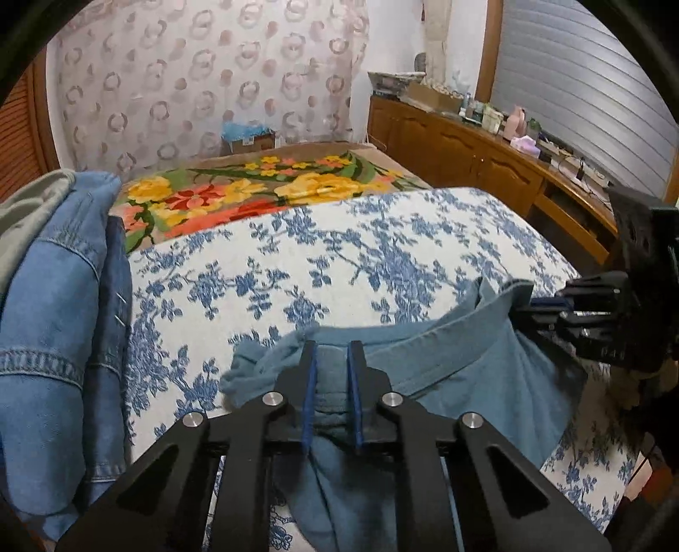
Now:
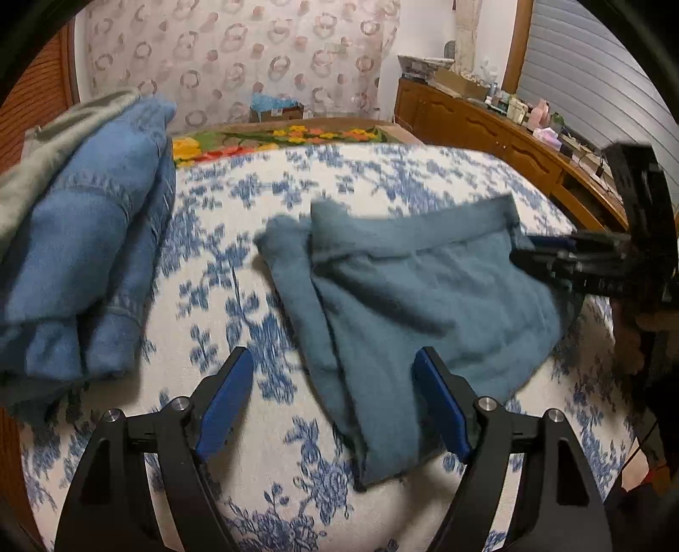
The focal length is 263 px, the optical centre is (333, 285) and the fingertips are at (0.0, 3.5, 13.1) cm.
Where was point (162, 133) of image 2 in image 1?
[96, 239]
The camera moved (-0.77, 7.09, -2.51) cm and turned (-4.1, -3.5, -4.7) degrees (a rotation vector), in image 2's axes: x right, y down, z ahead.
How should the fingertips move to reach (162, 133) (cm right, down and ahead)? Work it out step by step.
Same point in image 1: (96, 239)
Lens distortion: too large to triangulate
Depth by eye ≈ 14.9 cm
Right of the camera ≈ -13.5 cm
Down from the camera ≈ -12.1 cm
Offset = (right, down, depth) - fingertips = (-13.5, -12.1, 14.9) - (0.0, 3.5, 13.1) = (-13.5, -15.6, 1.8) cm
Would the fingertips close on that exact spot? no
